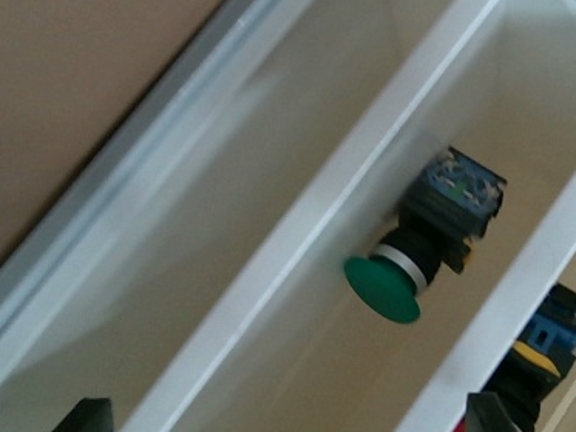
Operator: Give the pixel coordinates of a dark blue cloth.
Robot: The camera can't see the dark blue cloth from here.
